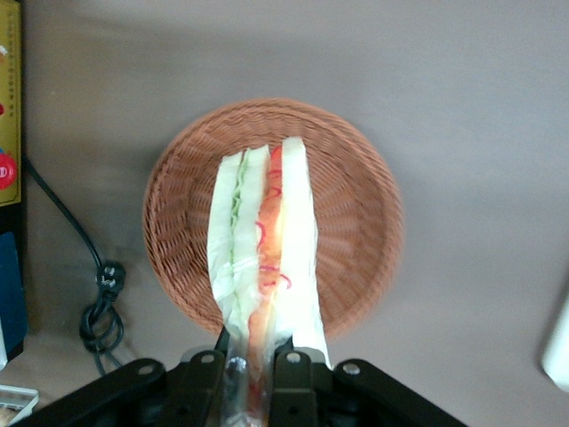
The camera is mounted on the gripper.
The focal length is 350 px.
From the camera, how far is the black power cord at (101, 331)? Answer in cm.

49.0 centimeters

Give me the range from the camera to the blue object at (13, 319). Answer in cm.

44.7 centimeters

